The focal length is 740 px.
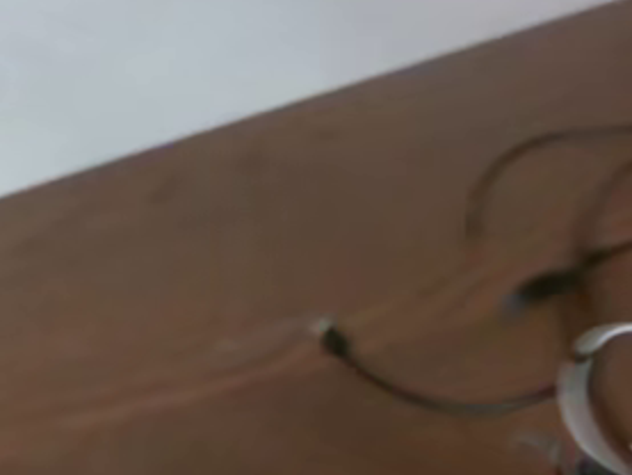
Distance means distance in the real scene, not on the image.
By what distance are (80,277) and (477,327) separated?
0.319 meters

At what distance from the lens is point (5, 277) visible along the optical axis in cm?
62.3

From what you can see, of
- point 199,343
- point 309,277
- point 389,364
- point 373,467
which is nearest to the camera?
point 373,467

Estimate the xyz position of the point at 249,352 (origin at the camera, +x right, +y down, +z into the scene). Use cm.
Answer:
(-4.7, 8.0, 51.2)

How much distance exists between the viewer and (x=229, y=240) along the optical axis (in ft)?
2.017

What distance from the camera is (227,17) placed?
2.336 feet

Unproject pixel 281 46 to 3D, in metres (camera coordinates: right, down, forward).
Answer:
(-0.037, -0.188, 0.748)

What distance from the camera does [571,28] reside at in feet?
2.613

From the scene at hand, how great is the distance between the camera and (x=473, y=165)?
25.33 inches

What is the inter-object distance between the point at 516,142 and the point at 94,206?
14.86 inches

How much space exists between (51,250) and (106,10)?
0.228m

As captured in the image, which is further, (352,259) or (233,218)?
(233,218)

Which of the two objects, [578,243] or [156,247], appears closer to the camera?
[578,243]

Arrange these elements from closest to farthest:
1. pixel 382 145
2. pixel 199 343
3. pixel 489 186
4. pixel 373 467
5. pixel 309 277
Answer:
pixel 373 467
pixel 199 343
pixel 309 277
pixel 489 186
pixel 382 145

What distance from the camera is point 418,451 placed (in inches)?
17.16

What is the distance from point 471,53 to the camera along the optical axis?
793mm

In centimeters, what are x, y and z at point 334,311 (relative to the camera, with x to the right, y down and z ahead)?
(1.0, 5.3, 53.3)

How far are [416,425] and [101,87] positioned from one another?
45.2 centimetres

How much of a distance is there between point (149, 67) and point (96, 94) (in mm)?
58

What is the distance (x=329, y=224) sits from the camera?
610 millimetres

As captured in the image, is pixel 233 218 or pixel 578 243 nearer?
pixel 578 243

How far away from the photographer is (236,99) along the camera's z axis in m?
0.763

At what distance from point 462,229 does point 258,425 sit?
8.78 inches
